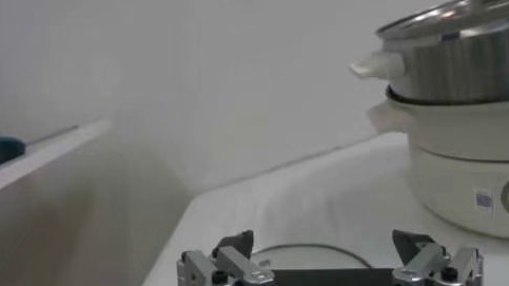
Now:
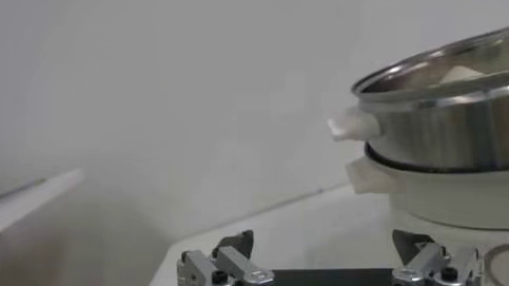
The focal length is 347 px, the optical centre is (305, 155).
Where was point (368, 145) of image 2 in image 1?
[390, 89]
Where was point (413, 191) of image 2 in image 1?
[433, 128]
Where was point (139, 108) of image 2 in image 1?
[163, 62]
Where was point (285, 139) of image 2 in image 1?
[304, 96]
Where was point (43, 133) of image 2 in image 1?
[73, 87]
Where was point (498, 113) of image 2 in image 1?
out of view
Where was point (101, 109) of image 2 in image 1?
[127, 63]
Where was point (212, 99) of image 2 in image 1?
[234, 55]
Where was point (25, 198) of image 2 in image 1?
[62, 142]
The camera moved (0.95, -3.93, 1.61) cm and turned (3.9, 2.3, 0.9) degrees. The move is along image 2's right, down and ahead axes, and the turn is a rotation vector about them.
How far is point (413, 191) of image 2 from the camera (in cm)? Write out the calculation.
Same point in image 1: (433, 128)
Lens distortion: small
With the camera's turn undone = (433, 128) rotated by (-3.9, -2.3, -0.9) degrees = (417, 150)
Shift in y = 150 - 191 = -41 px
Pixels from centre = 150 - 155 = -5 px
Depth = (focal length * move down - pixels from centre * move ahead) / shift = (347 * (-3.93) - (-5) * 1.61) / (-41) = (-1363.71 - (-8.05)) / (-41) = -1355.66 / (-41) = 33.1 cm
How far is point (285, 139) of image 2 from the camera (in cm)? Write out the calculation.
Same point in image 1: (304, 96)
Lens distortion: small
With the camera's turn undone = (304, 96) rotated by (-3.9, -2.3, -0.9) degrees = (289, 120)
Shift in y = 120 - 139 = -19 px
Pixels from centre = 120 - 155 = -35 px
Depth = (focal length * move down - pixels from centre * move ahead) / shift = (347 * (-3.93) - (-35) * 1.61) / (-19) = (-1363.71 - (-56.35)) / (-19) = -1307.36 / (-19) = 68.8 cm
